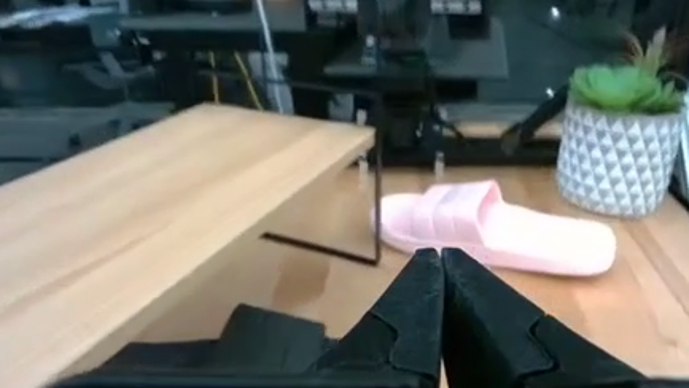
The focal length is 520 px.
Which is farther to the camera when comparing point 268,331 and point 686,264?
point 686,264

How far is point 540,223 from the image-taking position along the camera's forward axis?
0.532 metres

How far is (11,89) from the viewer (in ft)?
11.983

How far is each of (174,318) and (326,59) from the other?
71.4cm

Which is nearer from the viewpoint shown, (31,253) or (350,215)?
(31,253)

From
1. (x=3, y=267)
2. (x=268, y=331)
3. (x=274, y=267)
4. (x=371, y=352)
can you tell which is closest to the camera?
(x=371, y=352)

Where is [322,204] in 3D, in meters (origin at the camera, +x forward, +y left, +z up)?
(0.663, 0.026, -0.013)

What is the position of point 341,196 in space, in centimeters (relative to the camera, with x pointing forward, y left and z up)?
(67.8, 0.2, -0.3)

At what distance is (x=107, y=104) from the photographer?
142.99 inches

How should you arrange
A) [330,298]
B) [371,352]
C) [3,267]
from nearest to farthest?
[371,352]
[3,267]
[330,298]

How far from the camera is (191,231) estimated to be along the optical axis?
321 mm

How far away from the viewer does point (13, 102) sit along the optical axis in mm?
3691

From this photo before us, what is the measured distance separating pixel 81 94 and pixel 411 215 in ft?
11.918

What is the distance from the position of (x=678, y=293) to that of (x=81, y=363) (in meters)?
0.489

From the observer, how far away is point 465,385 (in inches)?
3.15

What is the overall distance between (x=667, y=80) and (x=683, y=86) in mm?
22

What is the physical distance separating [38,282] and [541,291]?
1.317 feet

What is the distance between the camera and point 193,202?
1.164 feet

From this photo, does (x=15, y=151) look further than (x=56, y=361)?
Yes

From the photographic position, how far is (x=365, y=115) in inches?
35.28

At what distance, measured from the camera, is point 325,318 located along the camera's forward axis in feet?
1.538

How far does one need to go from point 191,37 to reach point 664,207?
36.99 inches

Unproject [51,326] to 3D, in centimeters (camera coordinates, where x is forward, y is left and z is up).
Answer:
(25.0, 13.4, -6.1)
